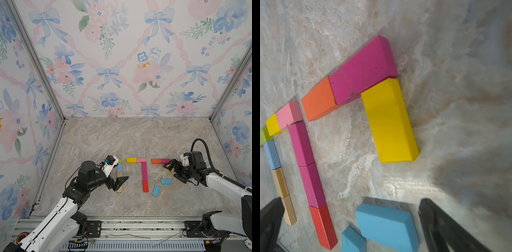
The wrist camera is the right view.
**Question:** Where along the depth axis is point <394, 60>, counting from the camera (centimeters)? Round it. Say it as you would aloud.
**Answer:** Eleven centimetres.

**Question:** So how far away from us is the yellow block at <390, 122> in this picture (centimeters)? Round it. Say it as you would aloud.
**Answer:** Eleven centimetres.

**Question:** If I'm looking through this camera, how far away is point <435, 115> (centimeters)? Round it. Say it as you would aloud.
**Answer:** Eleven centimetres.

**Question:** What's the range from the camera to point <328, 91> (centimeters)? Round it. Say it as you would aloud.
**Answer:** Fourteen centimetres.

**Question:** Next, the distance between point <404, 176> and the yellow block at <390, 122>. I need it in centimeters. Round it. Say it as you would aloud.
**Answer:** Five centimetres.

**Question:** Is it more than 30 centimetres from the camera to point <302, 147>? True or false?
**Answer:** False.

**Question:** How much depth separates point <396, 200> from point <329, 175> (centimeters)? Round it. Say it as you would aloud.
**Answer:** Five centimetres.

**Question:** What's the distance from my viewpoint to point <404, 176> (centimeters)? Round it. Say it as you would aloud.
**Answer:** Thirteen centimetres.

